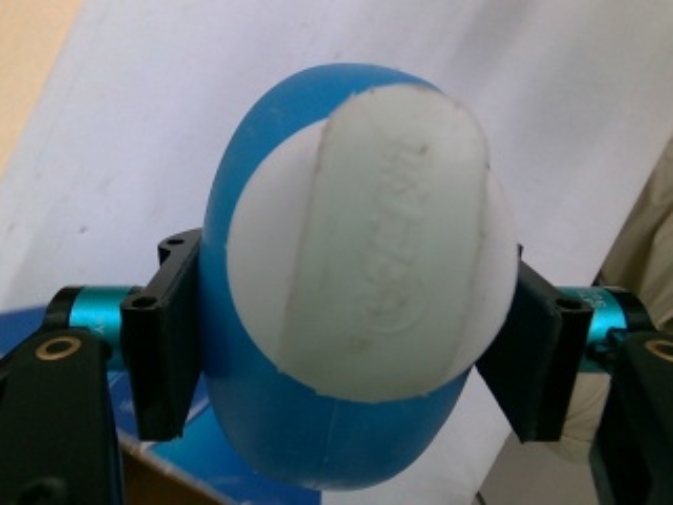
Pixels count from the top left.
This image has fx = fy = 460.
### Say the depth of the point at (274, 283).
That's 0.067 meters.

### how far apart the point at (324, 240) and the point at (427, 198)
About 0.015 meters apart.

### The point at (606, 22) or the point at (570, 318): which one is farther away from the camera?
I think the point at (606, 22).

